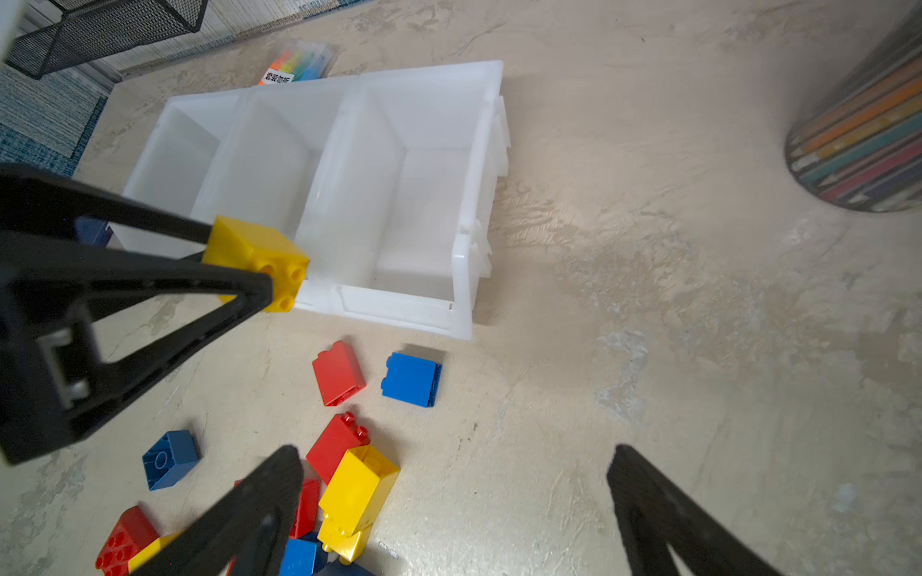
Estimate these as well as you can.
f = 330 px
Taking x to grow rightward, would the offset dx = x_object - x_centre for the blue brick located at 171,457 be positive or negative?
negative
Is it correct to say that the blue brick located at 171,457 sits farther from the camera than the yellow brick located at 248,246?
yes
A scan reads the image's pixels row by row starting from the bottom. Which does it reach first, the yellow brick located at 248,246 or the blue brick located at 171,457?
the blue brick
Assuming x increases rightward, does the blue brick located at 171,457 have a smaller x-coordinate than the image's centre pixel?
yes
